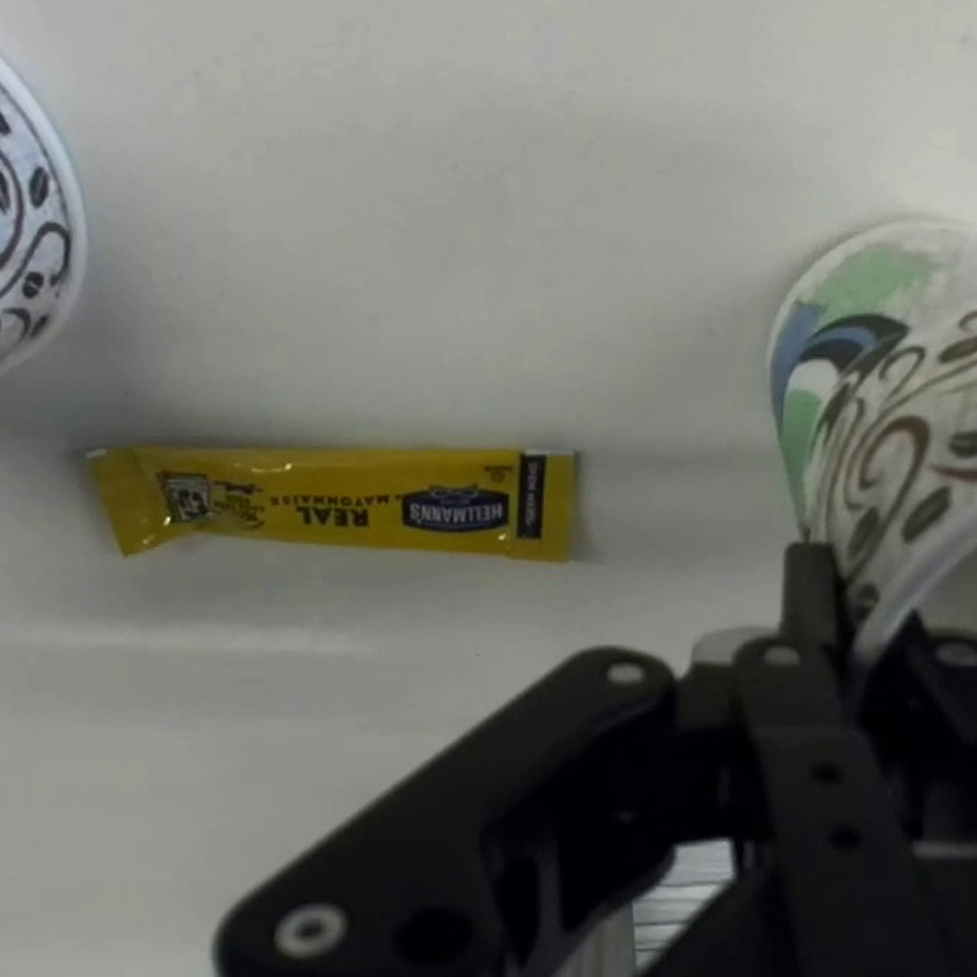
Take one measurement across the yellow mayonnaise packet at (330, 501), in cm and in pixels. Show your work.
Real size ~ 11.3 cm
Opposite edges: (96, 498), (575, 506)
Apparent size = sqrt((575 - 96)**2 + (506 - 498)**2) = 479 px
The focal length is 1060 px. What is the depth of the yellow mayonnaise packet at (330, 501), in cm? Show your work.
Depth = focal length * real size / apparent size = 1060 * 11.3 / 479 = 25.0 cm
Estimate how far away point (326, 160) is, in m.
0.215
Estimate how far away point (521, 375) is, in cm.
24.4
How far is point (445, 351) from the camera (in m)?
0.240
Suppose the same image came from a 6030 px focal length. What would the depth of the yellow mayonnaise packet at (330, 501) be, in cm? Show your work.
Depth = focal length * real size / apparent size = 6030 * 11.3 / 479 = 142.3 cm
